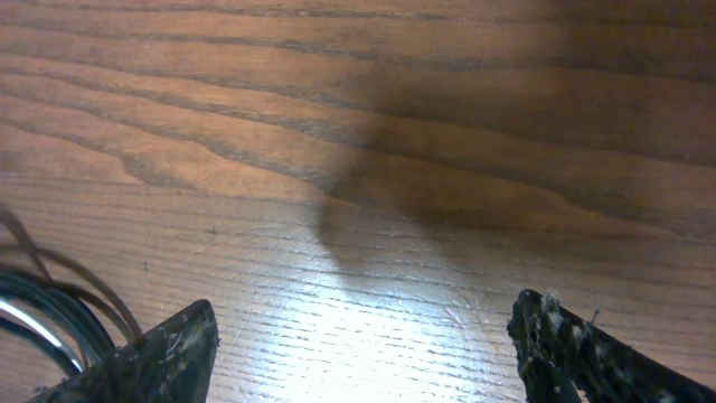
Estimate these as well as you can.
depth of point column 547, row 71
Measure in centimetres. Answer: 12.1
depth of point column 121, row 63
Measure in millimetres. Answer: 159
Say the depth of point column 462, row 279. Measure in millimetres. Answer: 130
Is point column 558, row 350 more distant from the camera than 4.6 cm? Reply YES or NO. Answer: YES
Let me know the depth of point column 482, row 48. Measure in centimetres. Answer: 12.5
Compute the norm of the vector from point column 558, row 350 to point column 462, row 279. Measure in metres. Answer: 0.052
